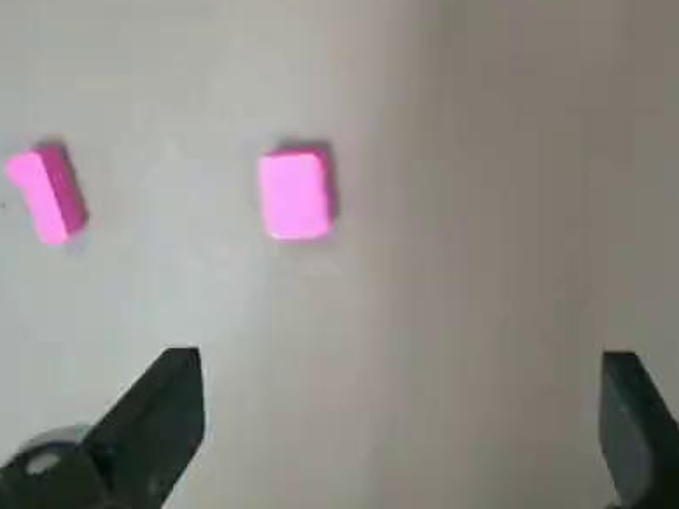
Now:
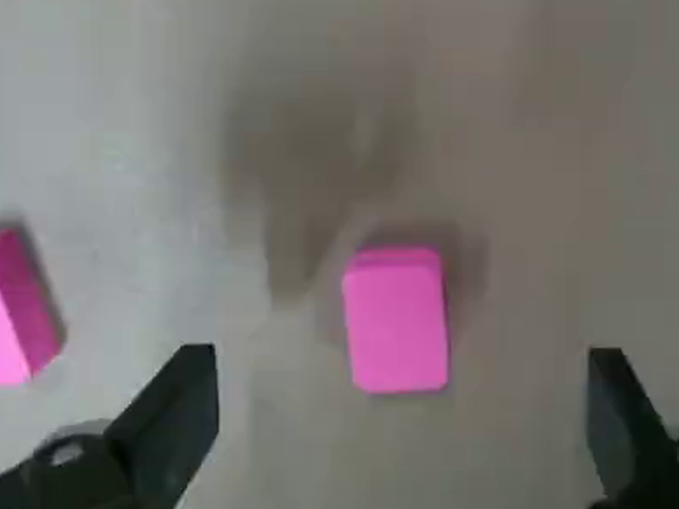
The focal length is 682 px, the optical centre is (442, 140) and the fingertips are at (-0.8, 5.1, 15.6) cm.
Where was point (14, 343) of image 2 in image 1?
[58, 216]
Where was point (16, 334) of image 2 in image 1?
[60, 211]
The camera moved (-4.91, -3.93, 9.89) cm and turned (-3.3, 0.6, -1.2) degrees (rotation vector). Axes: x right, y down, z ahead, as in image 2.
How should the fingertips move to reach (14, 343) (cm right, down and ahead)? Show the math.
Same point in image 1: (58, 216)
Lens distortion: small
Corrected for the turn = (58, 216) rotated by (3.3, -0.6, 1.2) degrees = (49, 169)
Parallax in y = 169 - 343 = -174 px
Pixels from centre = 169 - 140 = 29 px
Depth = (focal length * move down - pixels from centre * move ahead) / parallax = (682 * (-3.93) - 29 * 9.89) / (-174) = (-2680.26 - 286.81) / (-174) = -2967.07 / (-174) = 17.1 cm
Right of the camera ~ -10.9 cm
Down from the camera ~ 5.2 cm
Offset = (right, down, depth) - fingertips = (-10.9, 5.2, 17.1) - (-0.8, 5.1, 15.6) = (-10.1, 0.1, 1.5) cm
Between the fingers? no
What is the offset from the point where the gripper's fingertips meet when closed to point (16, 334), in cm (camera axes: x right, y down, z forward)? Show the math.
Same point in image 1: (60, 211)
Lens distortion: small
Corrected for the turn = (60, 211) rotated by (3.3, -0.6, 1.2) degrees = (51, 164)
Parallax in y = 164 - 334 = -170 px
Pixels from centre = 164 - 140 = 24 px
Depth = (focal length * move down - pixels from centre * move ahead) / parallax = (682 * (-3.93) - 24 * 9.89) / (-170) = (-2680.26 - 237.36) / (-170) = -2917.62 / (-170) = 17.2 cm
Right of the camera ~ -10.9 cm
Down from the camera ~ 5.0 cm
Offset = (right, down, depth) - fingertips = (-10.9, 5.0, 17.2) - (-0.8, 5.1, 15.6) = (-10.1, -0.1, 1.6) cm
Between the fingers? no
